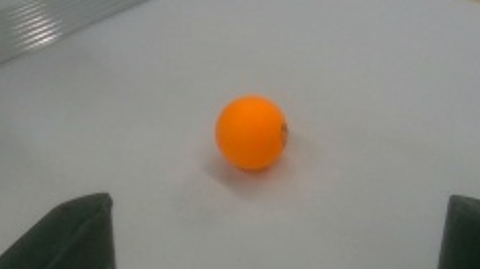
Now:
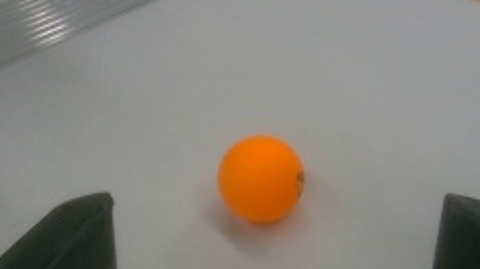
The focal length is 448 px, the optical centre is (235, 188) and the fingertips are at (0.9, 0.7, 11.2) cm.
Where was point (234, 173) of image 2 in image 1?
[229, 126]
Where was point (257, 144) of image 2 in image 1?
[248, 102]
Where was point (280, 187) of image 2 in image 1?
[267, 138]
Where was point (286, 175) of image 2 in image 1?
[272, 127]
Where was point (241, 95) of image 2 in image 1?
[233, 73]
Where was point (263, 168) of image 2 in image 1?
[253, 122]
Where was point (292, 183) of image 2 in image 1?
[277, 133]
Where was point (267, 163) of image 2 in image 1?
[256, 117]
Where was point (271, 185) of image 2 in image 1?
[260, 136]
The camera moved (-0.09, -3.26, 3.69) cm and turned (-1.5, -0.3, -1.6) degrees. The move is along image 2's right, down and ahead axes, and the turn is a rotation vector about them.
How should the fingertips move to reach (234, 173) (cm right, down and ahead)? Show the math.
Match in image 1: (229, 126)
Lens distortion: small
Corrected for the turn = (229, 126) rotated by (1.5, 0.3, 1.6) degrees = (233, 114)
Shift in y = 114 - 173 = -59 px
Pixels from centre = 114 - 188 = -74 px
Depth = (focal length * move down - pixels from centre * move ahead) / shift = (448 * (-3.26) - (-74) * 3.69) / (-59) = (-1460.48 - (-273.06)) / (-59) = -1187.42 / (-59) = 20.1 cm
Right of the camera = (x - centre x) * depth / focal length = (234 - 235) * 20.1 / 448 = 0.0 cm
Down from the camera = (y - centre y) * depth / focal length = (173 - 188) * 20.1 / 448 = -0.7 cm
Offset = (right, down, depth) - fingertips = (0.0, -0.7, 20.1) - (0.9, 0.7, 11.2) = (-0.9, -1.4, 8.9) cm
Would the fingertips close on that exact spot? no
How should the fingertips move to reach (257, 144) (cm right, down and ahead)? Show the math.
Match in image 1: (248, 102)
Lens distortion: small
Corrected for the turn = (248, 102) rotated by (1.5, 0.3, 1.6) degrees = (253, 90)
Shift in y = 90 - 144 = -54 px
Pixels from centre = 90 - 188 = -98 px
Depth = (focal length * move down - pixels from centre * move ahead) / shift = (448 * (-3.26) - (-98) * 3.69) / (-54) = (-1460.48 - (-361.62)) / (-54) = -1098.86 / (-54) = 20.3 cm
Right of the camera = (x - centre x) * depth / focal length = (257 - 235) * 20.3 / 448 = 1.0 cm
Down from the camera = (y - centre y) * depth / focal length = (144 - 188) * 20.3 / 448 = -2.0 cm
Offset = (right, down, depth) - fingertips = (1.0, -2.0, 20.3) - (0.9, 0.7, 11.2) = (0.1, -2.7, 9.1) cm
Would the fingertips close on that exact spot? no
